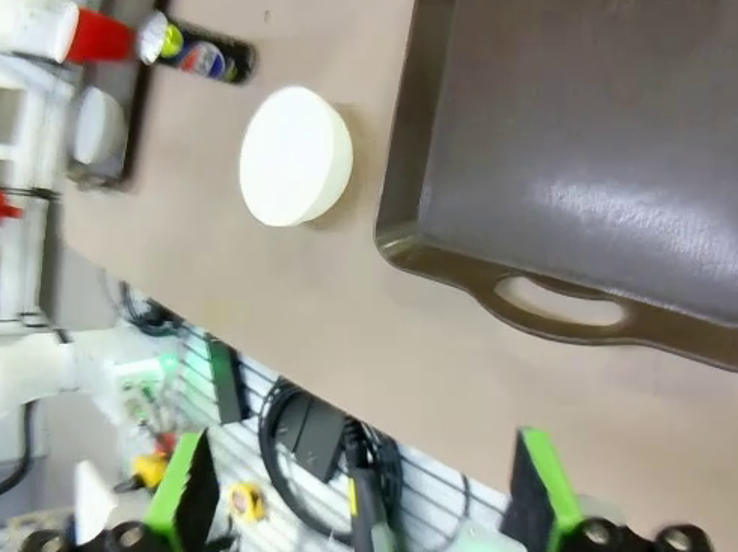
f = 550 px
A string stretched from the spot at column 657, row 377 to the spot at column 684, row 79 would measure 18 centimetres.
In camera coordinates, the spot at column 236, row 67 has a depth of 53 centimetres.
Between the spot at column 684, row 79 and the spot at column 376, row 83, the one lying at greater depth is the spot at column 376, row 83.
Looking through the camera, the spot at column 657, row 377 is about 29 centimetres away.
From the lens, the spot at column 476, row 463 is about 37 centimetres away.
